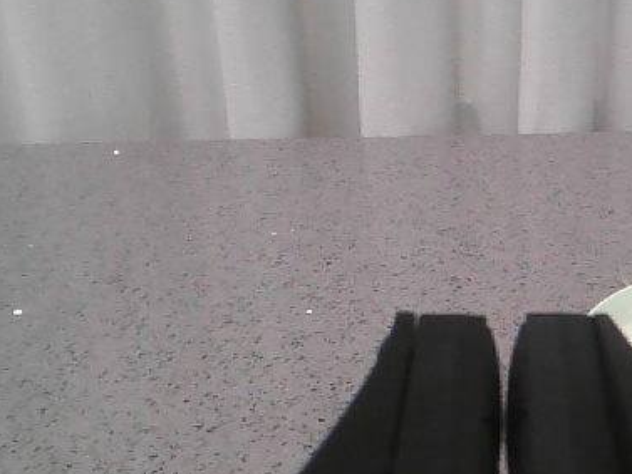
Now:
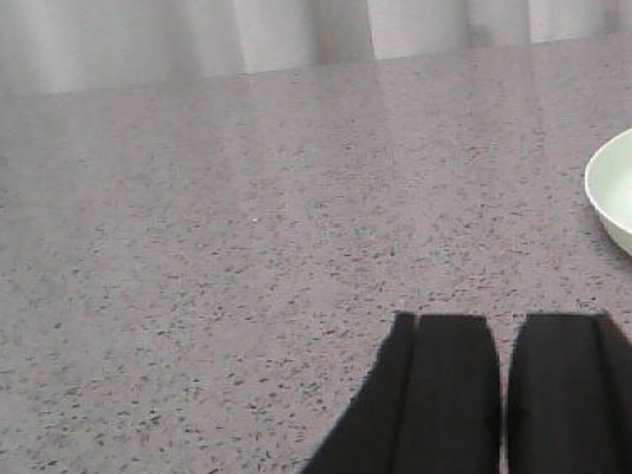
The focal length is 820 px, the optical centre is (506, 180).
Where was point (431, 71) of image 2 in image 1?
[418, 159]
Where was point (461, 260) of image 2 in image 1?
hidden
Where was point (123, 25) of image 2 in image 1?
[106, 80]
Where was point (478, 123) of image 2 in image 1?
[462, 242]
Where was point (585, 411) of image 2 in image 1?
on the gripper
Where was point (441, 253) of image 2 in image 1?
hidden
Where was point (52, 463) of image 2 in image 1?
out of view
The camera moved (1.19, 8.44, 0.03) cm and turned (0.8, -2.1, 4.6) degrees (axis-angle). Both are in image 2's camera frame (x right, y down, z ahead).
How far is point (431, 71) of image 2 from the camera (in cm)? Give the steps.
Match in image 1: (418, 159)
Lens distortion: small
Corrected for the turn = (418, 159) rotated by (-0.8, 2.1, -4.6) degrees = (447, 176)
Disparity in y = 176 - 71 = 105 px
Pixels from centre = 176 - 180 = -4 px
Depth = (focal length * move down - pixels from centre * move ahead) / disparity = (820 * 8.44 - (-4) * 0.03) / 105 = (6920.8 - (-0.12)) / 105 = 6920.92 / 105 = 65.9 cm
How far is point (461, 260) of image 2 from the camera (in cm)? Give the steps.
Match in image 1: hidden, so can't triangulate
Estimated depth: about 34.4 cm
